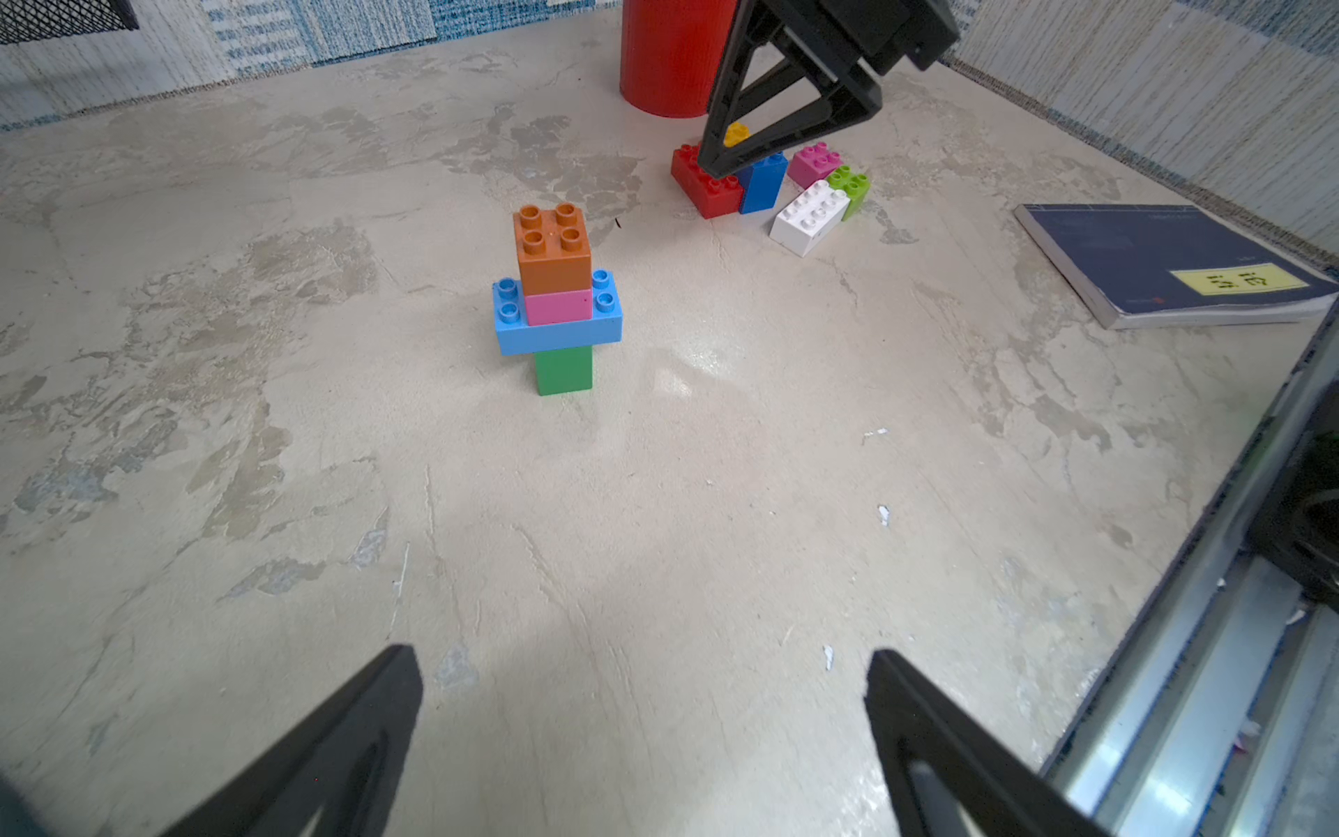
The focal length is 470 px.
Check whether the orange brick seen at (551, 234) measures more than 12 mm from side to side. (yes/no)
yes

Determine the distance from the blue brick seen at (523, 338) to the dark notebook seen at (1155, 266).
487 mm

